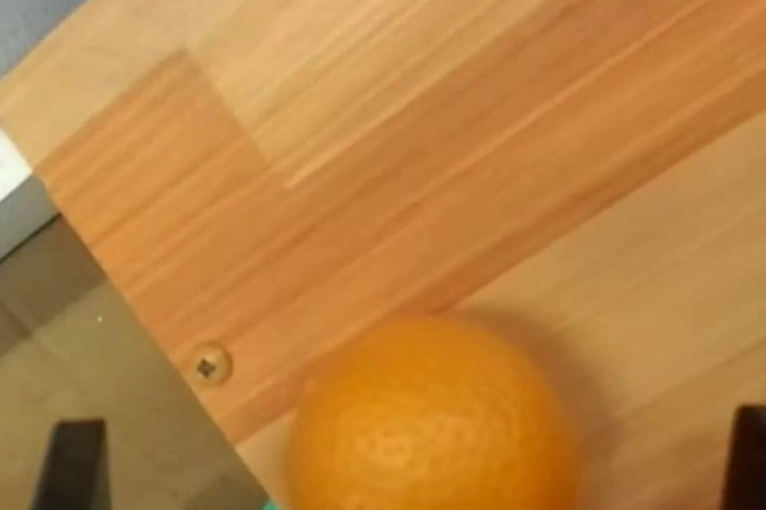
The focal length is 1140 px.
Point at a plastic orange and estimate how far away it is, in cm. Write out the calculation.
Pixel: (432, 459)
Edges: (286, 442), (582, 475)
Apparent size = √((582 - 286)² + (475 - 442)²) = 298 px
Real size ≈ 4.2 cm
Distance = focal length · real size / apparent size = 1140 · 4.2 / 298 = 16.1 cm
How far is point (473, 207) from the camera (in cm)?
17.3
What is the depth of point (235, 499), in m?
0.309
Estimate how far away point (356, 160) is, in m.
0.177
